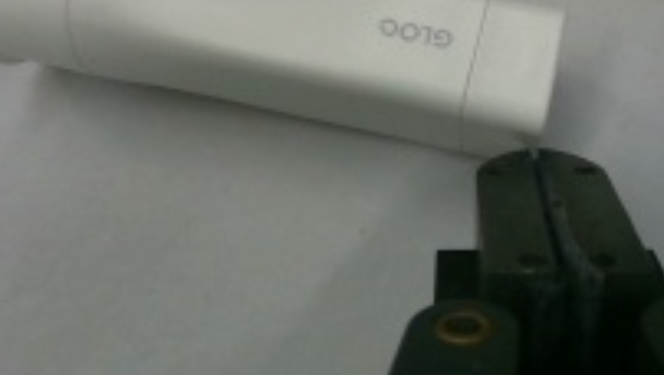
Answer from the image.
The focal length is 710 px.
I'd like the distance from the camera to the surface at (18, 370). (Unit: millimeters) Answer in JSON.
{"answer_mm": 122}
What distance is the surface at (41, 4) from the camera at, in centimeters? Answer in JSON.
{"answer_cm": 11.2}
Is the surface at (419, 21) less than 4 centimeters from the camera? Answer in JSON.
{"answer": false}
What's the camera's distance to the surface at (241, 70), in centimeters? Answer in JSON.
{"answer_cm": 10.6}
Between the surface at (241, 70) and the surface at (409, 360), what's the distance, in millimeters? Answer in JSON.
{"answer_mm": 56}
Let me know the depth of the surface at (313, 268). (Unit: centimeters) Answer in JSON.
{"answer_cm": 11.6}
